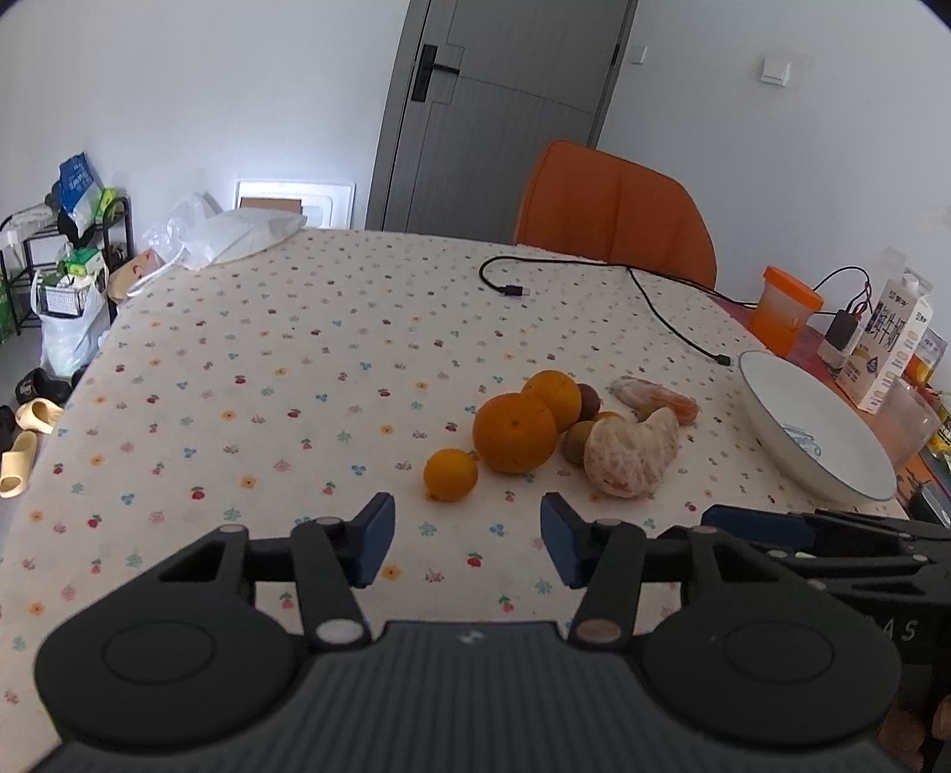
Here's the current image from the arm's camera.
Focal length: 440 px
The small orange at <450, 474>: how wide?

About 2.6 centimetres.

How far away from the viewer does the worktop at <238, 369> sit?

24.8 centimetres or so.

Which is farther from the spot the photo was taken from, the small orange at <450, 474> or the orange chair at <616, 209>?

It's the orange chair.

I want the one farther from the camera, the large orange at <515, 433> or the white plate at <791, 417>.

Looks like the white plate.

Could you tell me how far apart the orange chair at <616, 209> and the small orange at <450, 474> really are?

79.2 centimetres or so.

